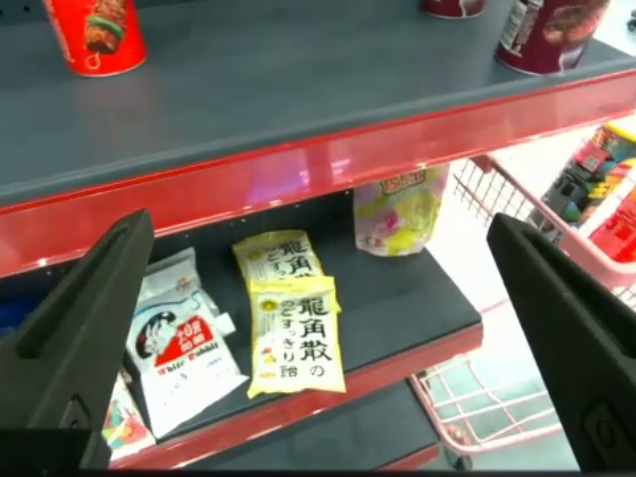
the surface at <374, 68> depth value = 37 centimeters
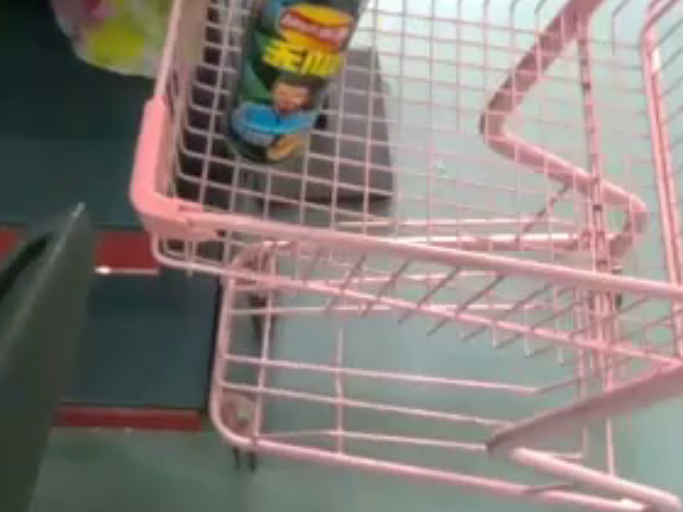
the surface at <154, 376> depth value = 103 centimeters
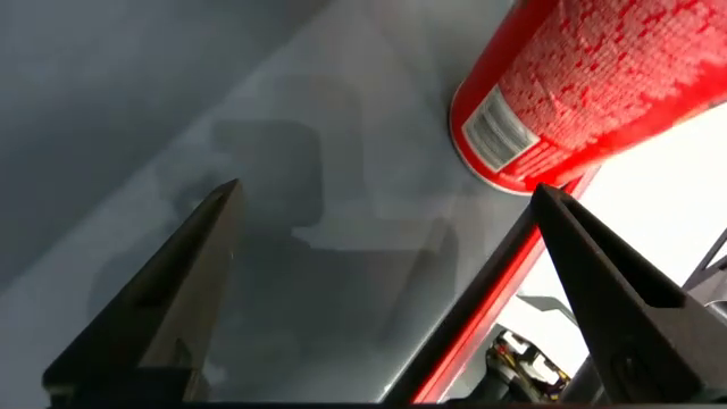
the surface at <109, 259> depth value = 14 centimeters
